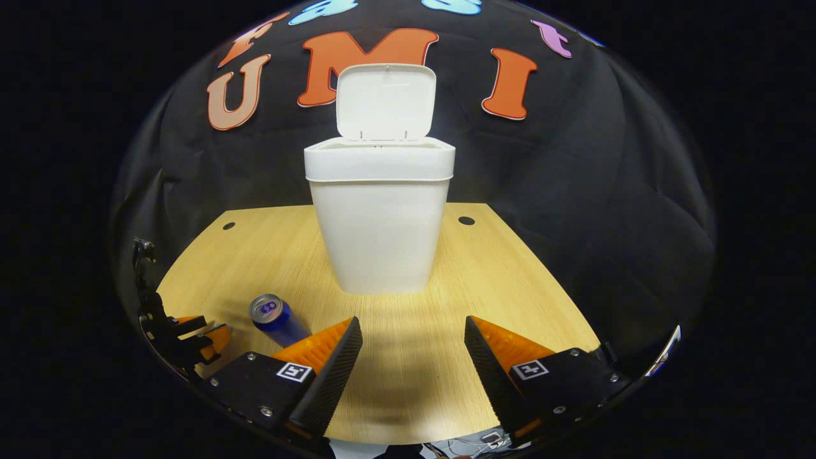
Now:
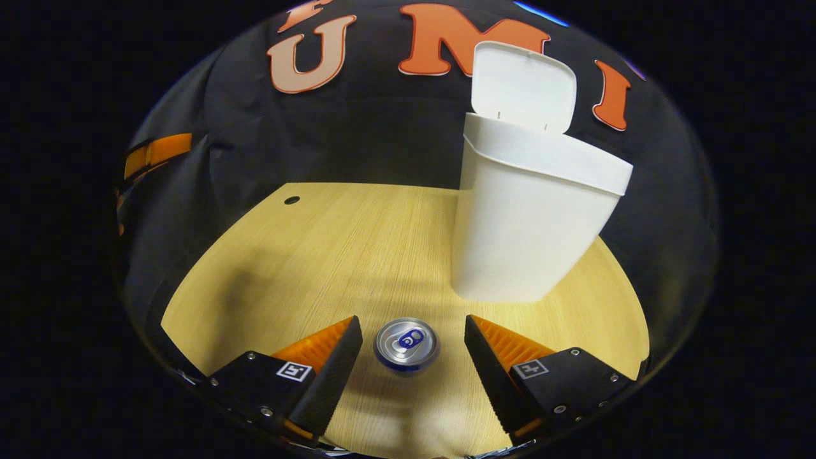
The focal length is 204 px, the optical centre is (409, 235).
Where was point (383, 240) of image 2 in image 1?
[290, 253]
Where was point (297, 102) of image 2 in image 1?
[226, 138]
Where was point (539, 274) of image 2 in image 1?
[396, 266]
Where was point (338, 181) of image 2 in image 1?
[264, 206]
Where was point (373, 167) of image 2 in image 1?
[289, 191]
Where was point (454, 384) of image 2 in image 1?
hidden
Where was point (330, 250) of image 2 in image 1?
[252, 264]
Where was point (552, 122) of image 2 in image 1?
[411, 128]
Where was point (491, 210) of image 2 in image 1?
[323, 218]
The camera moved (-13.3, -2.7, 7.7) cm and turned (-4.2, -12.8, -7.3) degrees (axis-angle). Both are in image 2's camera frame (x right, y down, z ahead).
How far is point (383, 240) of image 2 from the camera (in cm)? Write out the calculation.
Match in image 1: (290, 253)
Lens distortion: too large to triangulate
Depth ≈ 40.8 cm
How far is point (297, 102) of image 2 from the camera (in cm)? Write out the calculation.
Match in image 1: (226, 138)
Lens distortion: too large to triangulate
Depth ≈ 38.7 cm
